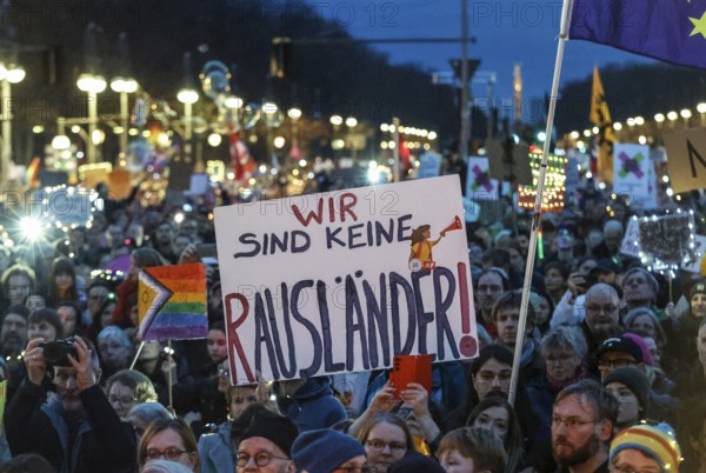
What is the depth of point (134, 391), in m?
8.328
